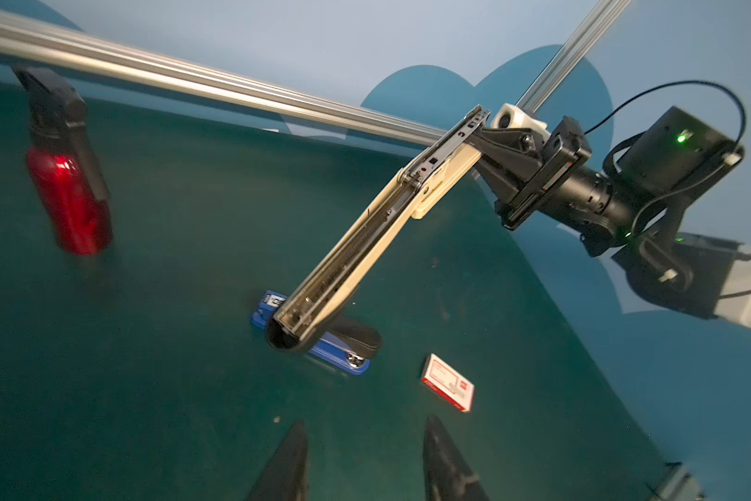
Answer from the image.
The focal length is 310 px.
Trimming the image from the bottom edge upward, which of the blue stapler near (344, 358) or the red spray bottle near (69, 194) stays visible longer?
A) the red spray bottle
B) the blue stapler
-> A
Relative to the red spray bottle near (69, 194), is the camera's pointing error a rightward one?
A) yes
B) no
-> A
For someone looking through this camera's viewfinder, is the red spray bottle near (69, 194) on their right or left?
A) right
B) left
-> B
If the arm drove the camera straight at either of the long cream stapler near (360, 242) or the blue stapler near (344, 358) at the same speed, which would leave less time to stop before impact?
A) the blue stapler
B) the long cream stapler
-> B
